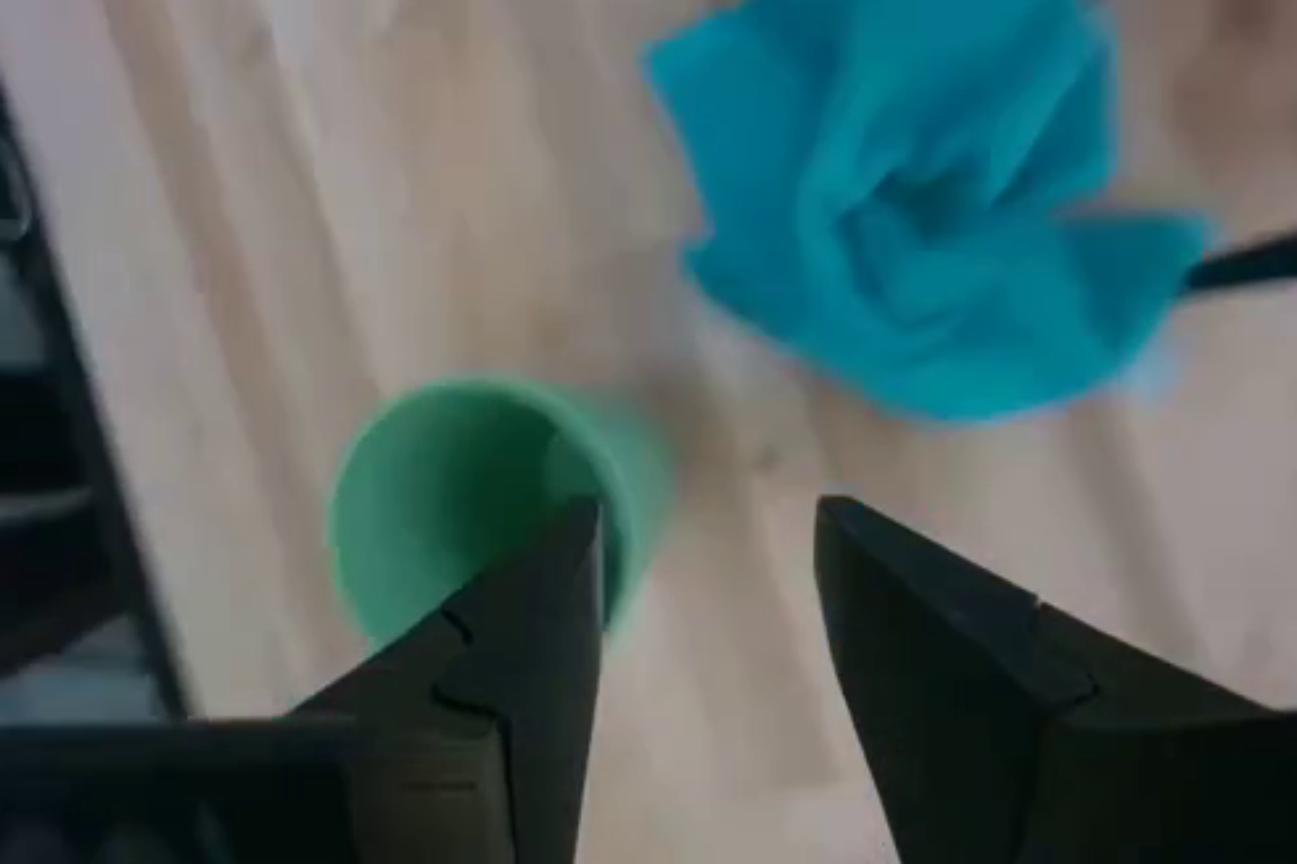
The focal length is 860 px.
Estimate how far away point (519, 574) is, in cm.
8.0
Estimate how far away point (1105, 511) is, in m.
0.30
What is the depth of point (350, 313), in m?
0.36
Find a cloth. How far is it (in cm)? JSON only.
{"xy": [917, 165], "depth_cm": 26.8}
